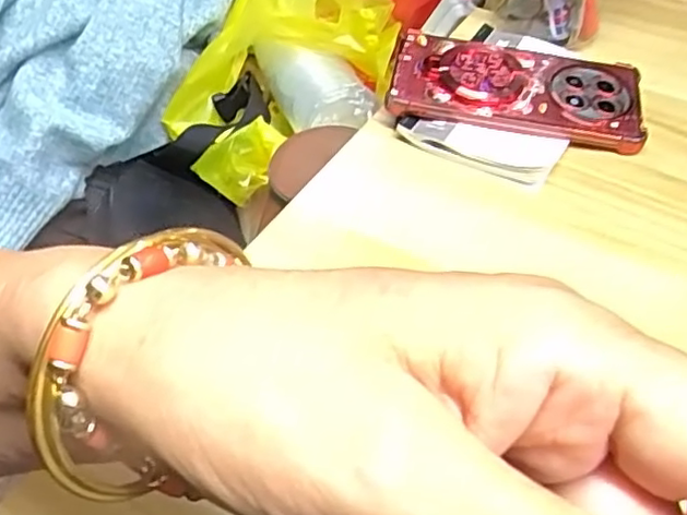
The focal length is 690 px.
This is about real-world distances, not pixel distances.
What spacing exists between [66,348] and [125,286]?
0.64 inches

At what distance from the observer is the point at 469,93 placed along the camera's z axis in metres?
0.445

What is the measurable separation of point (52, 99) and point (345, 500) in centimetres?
57.5

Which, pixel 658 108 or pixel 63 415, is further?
pixel 658 108

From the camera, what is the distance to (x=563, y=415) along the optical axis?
0.114 m

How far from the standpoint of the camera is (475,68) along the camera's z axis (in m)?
0.455

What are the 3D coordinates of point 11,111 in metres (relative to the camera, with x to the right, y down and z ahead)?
(-0.278, -0.122, 0.581)

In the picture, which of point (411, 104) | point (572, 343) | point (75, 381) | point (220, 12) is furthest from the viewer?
point (220, 12)

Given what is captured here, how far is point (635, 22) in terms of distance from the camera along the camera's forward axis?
1.752ft

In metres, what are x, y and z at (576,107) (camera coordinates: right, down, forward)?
(0.149, -0.096, 0.444)

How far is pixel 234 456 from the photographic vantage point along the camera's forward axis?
10.9 centimetres

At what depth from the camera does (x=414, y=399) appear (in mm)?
110

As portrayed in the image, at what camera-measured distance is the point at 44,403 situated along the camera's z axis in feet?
0.448

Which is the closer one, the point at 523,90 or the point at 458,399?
the point at 458,399

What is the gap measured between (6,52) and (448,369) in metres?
0.577

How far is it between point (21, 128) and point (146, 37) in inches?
5.10

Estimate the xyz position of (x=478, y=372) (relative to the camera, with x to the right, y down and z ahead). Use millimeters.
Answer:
(22, 19, 112)

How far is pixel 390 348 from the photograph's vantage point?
0.369 ft

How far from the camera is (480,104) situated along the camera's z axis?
0.442 m

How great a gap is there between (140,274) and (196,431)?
0.133ft

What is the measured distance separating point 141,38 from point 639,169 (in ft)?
1.361

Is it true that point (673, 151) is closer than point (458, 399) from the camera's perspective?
No

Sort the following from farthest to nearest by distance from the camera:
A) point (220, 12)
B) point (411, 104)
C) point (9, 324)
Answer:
point (220, 12) > point (411, 104) > point (9, 324)
